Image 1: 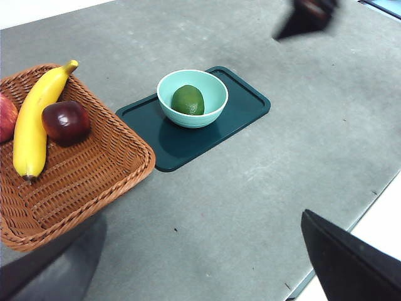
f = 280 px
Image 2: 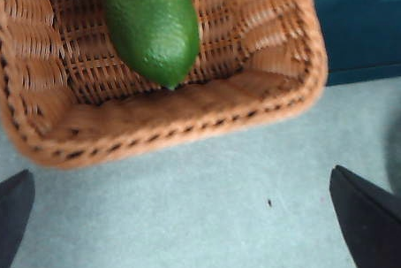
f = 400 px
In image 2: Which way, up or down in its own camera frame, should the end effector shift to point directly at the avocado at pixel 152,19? The answer is up.
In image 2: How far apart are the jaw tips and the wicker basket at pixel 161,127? Close to 4.2 inches.
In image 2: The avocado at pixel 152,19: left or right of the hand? Should be left.
